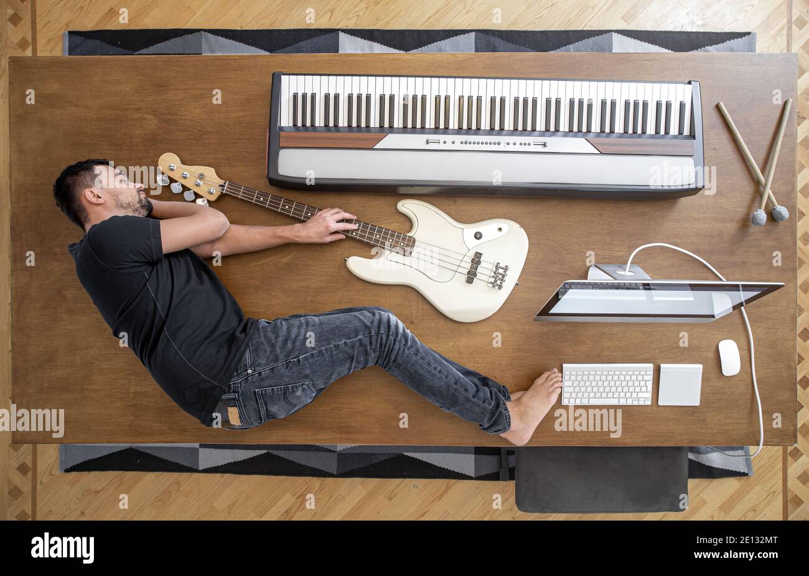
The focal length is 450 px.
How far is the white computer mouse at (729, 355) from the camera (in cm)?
129.1
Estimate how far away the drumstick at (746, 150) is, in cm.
129.1
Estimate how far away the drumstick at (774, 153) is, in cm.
127.9
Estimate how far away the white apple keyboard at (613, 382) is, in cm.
129.3
